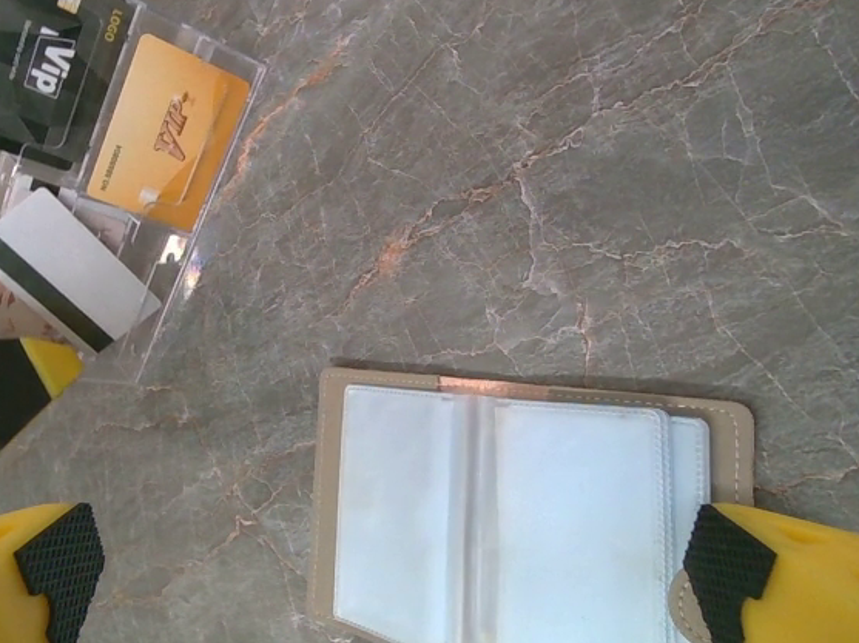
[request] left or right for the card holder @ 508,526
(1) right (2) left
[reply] (1)
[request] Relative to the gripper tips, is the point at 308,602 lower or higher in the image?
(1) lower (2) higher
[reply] (1)
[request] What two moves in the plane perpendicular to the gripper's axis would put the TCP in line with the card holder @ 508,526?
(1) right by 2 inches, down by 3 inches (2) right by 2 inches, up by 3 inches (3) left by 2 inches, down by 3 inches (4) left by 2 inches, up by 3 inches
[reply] (1)
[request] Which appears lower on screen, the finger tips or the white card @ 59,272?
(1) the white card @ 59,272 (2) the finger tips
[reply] (2)
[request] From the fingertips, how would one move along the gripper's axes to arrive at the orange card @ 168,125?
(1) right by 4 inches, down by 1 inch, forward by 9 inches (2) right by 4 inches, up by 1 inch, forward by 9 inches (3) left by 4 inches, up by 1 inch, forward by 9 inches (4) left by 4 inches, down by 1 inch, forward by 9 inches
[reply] (3)
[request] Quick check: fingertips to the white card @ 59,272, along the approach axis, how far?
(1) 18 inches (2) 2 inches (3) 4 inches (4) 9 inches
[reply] (4)
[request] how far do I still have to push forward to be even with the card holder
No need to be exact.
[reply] 3 inches
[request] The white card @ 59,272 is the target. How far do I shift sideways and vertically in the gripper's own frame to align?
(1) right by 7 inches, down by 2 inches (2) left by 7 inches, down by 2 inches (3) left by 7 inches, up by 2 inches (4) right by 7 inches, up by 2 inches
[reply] (2)
